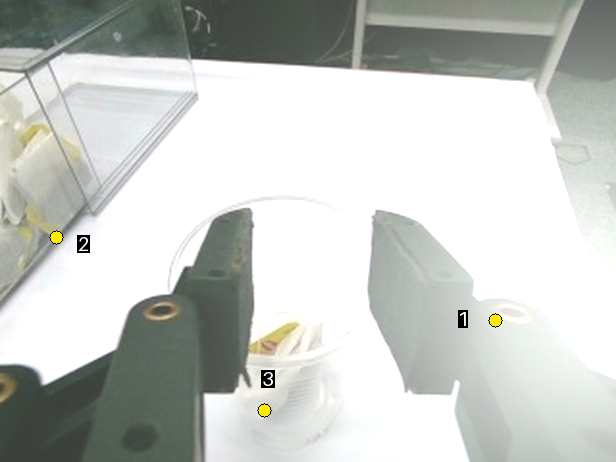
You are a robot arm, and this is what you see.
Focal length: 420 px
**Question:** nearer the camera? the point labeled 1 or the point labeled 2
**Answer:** point labeled 1

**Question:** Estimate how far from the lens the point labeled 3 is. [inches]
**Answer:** 6.3

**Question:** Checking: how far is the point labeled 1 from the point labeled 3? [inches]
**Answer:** 4.6

